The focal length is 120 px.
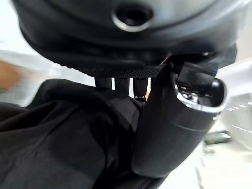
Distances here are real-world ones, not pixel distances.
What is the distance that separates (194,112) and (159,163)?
0.137 ft

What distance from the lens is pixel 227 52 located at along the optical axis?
0.218ft

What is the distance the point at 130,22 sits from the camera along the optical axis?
0.161 ft

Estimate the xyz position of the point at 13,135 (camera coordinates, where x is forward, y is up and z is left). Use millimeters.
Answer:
(83, -26, 83)

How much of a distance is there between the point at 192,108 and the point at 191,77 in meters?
0.02

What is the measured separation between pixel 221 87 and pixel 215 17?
0.04 m

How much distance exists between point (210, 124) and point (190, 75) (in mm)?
30

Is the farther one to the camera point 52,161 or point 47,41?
point 52,161

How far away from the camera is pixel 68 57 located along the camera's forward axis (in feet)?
0.21

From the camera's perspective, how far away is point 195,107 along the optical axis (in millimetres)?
61

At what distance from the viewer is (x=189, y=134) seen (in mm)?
67

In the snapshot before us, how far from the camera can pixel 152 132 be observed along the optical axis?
0.08m

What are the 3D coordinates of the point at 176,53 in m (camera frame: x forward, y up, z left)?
(0.063, 0.024, -0.024)

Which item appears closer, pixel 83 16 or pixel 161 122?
pixel 83 16

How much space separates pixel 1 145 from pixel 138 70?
10.6 centimetres

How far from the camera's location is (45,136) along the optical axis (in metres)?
0.09

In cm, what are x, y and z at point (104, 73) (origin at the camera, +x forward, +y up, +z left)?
(8.9, 1.9, 2.1)

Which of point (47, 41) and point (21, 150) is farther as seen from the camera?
point (21, 150)

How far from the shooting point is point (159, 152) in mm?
76

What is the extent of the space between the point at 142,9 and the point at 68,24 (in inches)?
1.26

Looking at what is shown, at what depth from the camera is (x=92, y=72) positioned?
0.287 feet
